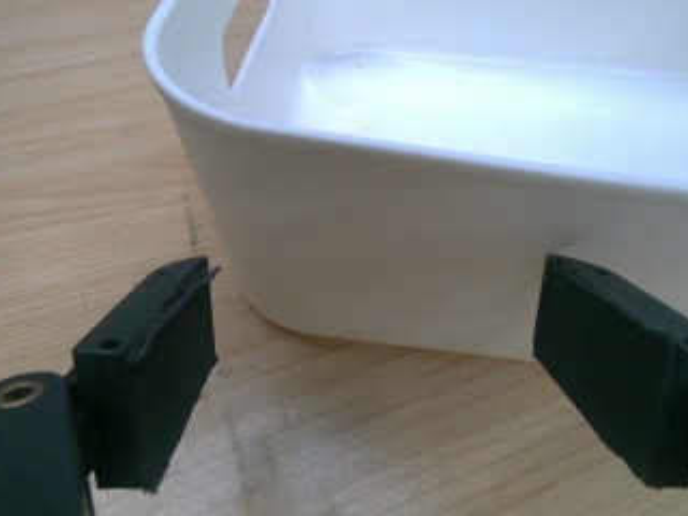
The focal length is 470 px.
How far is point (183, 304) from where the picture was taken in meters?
0.080

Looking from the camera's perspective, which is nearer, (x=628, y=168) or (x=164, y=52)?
(x=164, y=52)

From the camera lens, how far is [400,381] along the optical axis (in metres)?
0.155

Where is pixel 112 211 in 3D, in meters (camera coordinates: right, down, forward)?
(-0.098, -0.020, 0.193)

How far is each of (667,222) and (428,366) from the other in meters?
0.090

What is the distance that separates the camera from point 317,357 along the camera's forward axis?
6.22 inches

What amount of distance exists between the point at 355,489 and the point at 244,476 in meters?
0.033

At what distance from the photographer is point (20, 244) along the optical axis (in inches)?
7.12

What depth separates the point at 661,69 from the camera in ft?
0.835

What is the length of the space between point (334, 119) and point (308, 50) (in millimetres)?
51

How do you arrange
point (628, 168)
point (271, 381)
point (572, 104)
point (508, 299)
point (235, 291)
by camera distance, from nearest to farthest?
point (508, 299)
point (271, 381)
point (235, 291)
point (628, 168)
point (572, 104)

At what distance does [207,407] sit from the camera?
0.146m

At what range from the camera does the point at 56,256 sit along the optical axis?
17.8 cm

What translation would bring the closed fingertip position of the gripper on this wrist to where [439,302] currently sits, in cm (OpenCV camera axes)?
(1.8, 0.5, 0.9)

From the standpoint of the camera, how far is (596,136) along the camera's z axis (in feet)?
0.748

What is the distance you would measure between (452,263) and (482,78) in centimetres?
18.6

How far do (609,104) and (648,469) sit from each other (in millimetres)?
222

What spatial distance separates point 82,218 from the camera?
0.190 meters

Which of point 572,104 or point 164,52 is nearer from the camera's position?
point 164,52

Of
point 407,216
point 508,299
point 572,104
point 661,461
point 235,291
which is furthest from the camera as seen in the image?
point 572,104

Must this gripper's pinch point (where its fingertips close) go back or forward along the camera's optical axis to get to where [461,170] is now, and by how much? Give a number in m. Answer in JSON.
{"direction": "back", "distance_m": 0.030}

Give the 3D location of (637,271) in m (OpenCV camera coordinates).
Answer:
(0.059, 0.003, 0.096)

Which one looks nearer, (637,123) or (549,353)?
(549,353)

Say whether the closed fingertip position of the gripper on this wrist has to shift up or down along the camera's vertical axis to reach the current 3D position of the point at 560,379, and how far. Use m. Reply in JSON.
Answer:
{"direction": "down", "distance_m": 0.017}

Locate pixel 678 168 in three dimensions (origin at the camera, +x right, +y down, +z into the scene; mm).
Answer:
(153, -41, 217)

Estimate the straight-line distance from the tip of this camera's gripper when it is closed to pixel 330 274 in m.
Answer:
0.011

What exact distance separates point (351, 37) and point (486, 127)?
92 mm
